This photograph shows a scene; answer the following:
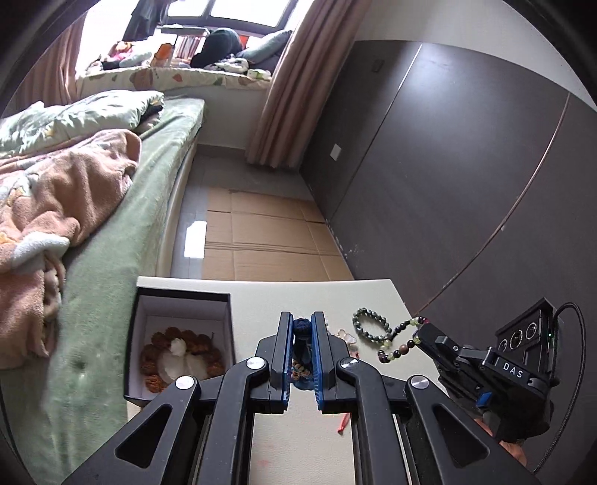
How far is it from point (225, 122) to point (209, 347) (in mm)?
1615

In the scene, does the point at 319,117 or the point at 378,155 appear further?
the point at 319,117

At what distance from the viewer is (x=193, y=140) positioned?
3.085ft

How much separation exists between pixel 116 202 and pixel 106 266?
5.78 inches

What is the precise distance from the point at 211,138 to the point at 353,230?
121.4cm

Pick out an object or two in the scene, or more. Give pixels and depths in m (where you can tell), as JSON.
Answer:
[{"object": "dark wardrobe wall", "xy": [466, 187], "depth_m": 0.568}, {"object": "brown bead strand", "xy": [163, 337]}, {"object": "open black jewelry box", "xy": [179, 298], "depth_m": 0.217}]

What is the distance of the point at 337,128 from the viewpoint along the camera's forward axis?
1.28 metres

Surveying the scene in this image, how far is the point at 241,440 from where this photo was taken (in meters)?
0.04

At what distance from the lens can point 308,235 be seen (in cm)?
122.3

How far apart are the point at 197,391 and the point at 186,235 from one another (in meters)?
1.00

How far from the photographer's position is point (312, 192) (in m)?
1.55

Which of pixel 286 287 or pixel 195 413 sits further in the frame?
pixel 286 287

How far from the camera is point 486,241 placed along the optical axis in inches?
20.11

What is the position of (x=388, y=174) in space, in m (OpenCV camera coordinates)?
(0.387, -0.371, 0.905)

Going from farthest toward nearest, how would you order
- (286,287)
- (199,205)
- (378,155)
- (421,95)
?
(199,205) > (378,155) > (421,95) > (286,287)

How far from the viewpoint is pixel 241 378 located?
6.8 cm

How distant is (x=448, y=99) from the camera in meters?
0.57

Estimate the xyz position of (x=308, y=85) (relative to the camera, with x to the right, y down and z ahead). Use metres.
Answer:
(0.053, -1.122, 1.175)
